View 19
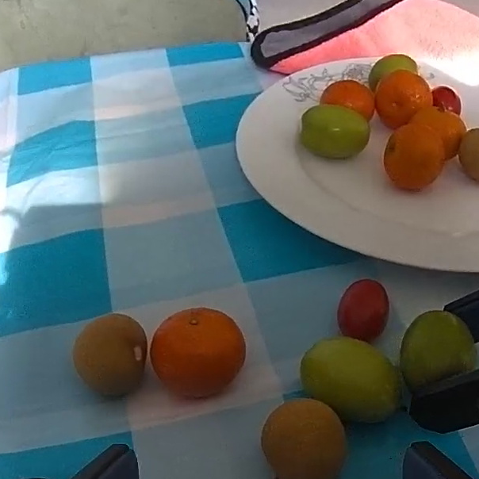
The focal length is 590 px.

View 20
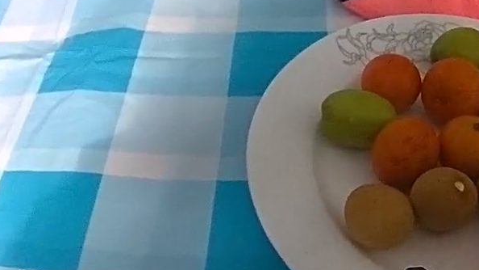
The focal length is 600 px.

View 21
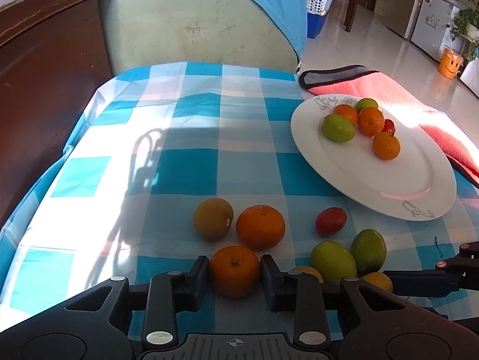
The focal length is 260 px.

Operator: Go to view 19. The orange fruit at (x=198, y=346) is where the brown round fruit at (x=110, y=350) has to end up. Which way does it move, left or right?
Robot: Right
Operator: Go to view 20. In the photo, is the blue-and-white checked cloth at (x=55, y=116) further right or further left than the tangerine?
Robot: Left
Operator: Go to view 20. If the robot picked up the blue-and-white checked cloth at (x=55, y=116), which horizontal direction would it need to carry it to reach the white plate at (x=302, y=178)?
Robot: Right
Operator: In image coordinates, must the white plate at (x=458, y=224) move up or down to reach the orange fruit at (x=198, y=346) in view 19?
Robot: Down
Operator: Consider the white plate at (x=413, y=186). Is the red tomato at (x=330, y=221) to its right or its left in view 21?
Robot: Left
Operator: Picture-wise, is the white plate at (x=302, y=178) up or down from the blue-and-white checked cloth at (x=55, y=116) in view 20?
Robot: Down
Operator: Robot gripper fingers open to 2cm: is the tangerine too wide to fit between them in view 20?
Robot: Yes
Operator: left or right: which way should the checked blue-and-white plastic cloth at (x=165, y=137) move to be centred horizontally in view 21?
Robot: Right
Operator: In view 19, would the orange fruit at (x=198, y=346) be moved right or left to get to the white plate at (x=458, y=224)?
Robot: Right
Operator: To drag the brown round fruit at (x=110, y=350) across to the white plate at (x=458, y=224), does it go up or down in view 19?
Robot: Up
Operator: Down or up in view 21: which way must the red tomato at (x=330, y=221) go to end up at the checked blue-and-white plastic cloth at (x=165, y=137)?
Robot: Up
